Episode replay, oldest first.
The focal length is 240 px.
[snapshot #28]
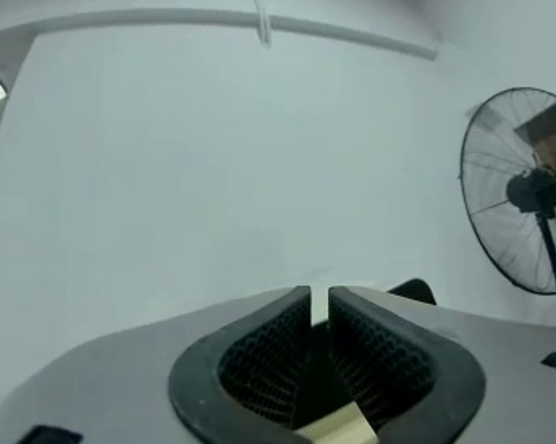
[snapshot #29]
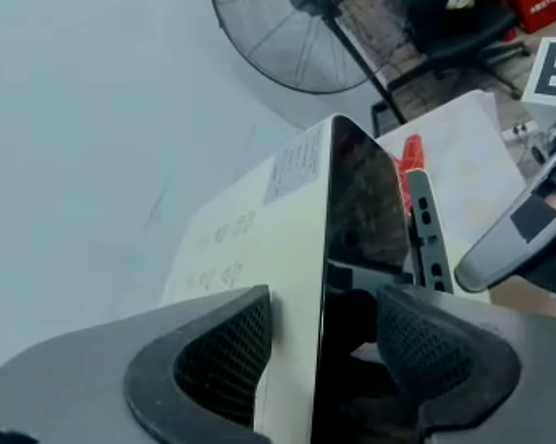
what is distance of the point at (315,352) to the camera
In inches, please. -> 3.5 inches
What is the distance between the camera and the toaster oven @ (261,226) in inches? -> 5.1 inches
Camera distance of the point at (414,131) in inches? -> 17.0 inches
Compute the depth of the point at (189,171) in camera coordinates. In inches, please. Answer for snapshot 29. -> 24.1 inches
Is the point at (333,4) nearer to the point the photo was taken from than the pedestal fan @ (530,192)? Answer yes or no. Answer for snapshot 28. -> No
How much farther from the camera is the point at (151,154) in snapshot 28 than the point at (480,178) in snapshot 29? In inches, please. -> 15.2 inches
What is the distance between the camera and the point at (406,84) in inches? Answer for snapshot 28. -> 42.6 inches
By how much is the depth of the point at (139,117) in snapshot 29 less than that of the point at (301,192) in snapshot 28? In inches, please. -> 9.6 inches
